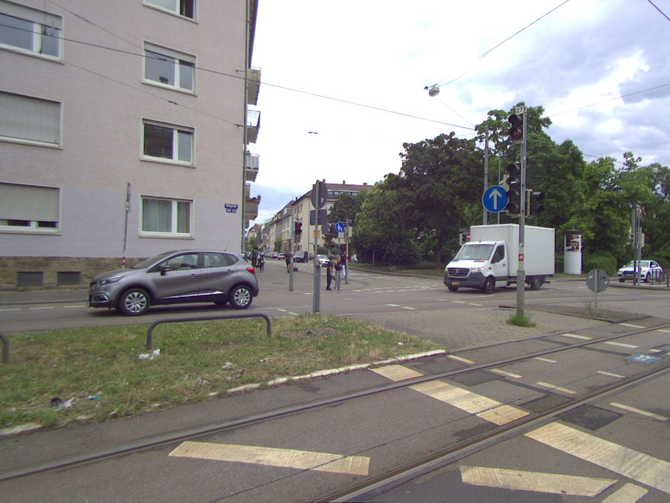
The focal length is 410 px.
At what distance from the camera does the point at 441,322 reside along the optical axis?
862 centimetres

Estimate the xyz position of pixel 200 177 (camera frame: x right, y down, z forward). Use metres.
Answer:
(-5.63, -2.97, 17.55)

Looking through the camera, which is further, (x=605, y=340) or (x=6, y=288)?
(x=6, y=288)

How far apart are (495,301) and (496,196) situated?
4199mm

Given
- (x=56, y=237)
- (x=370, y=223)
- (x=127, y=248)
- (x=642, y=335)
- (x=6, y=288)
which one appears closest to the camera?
(x=642, y=335)

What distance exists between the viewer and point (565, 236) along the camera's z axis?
123 ft

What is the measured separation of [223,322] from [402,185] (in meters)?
34.5

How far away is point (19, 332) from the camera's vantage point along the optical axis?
6.66 m

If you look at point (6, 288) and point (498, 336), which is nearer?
point (498, 336)

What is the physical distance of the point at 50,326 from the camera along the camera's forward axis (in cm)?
722

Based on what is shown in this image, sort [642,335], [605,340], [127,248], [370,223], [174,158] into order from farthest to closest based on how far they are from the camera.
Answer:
[370,223] > [174,158] > [127,248] > [642,335] > [605,340]

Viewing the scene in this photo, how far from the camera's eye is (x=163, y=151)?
64.9 ft

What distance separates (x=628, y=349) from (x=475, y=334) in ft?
7.87

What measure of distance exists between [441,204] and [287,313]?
30790 mm

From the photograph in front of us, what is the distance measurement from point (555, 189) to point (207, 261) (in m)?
24.9

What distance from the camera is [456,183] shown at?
3121cm

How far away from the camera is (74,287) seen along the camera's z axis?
14.7m

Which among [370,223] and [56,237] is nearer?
[56,237]

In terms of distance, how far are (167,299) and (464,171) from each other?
1037 inches

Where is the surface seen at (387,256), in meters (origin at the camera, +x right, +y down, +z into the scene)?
(5.59, 0.55, 43.29)

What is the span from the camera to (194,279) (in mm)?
10523

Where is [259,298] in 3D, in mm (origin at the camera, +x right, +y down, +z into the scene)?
(-2087, 1262, 11537)

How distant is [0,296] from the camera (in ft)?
40.7
